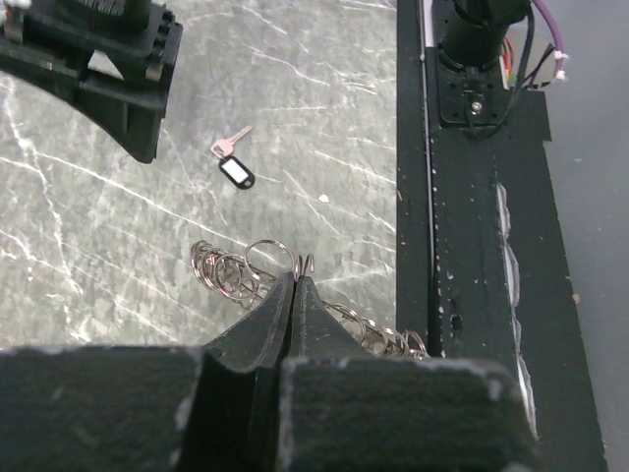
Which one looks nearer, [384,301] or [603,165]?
[384,301]

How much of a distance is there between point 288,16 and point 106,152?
0.287 metres

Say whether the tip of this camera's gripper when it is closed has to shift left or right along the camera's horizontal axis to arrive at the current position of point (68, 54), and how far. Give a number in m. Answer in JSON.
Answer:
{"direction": "left", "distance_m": 0.148}

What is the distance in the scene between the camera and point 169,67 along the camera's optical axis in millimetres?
269

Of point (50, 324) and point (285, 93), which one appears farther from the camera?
point (285, 93)

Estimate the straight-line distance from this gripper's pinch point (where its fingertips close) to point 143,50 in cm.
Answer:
20.2

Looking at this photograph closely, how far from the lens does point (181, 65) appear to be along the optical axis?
1.566 ft

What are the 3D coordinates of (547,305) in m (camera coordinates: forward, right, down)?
(0.332, 0.204, 0.058)

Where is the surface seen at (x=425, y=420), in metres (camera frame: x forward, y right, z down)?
(0.030, 0.009, 0.014)

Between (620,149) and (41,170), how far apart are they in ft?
2.036

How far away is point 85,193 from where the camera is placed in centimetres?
41.6

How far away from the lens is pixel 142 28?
0.258 m

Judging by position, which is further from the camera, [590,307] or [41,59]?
[590,307]

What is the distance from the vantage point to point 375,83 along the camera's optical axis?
44.5 cm

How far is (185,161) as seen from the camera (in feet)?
1.382

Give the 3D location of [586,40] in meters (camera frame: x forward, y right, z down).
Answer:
(0.442, 0.317, -0.229)

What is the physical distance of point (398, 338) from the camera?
0.333m

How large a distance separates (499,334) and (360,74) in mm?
320

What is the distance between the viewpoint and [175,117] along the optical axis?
0.446m

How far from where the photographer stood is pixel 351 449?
0.029 metres

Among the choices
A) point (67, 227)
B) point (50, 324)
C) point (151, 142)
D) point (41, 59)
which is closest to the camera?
point (41, 59)

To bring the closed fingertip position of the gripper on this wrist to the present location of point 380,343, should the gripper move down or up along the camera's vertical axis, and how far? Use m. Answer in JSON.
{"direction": "down", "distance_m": 0.074}

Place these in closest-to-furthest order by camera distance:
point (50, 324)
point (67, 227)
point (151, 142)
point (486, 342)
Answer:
point (151, 142)
point (486, 342)
point (50, 324)
point (67, 227)

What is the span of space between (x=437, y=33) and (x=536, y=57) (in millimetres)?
115

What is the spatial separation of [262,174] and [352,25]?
0.240 meters

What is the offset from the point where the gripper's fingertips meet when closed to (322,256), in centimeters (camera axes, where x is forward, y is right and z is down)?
(21.9, 1.5, -0.1)
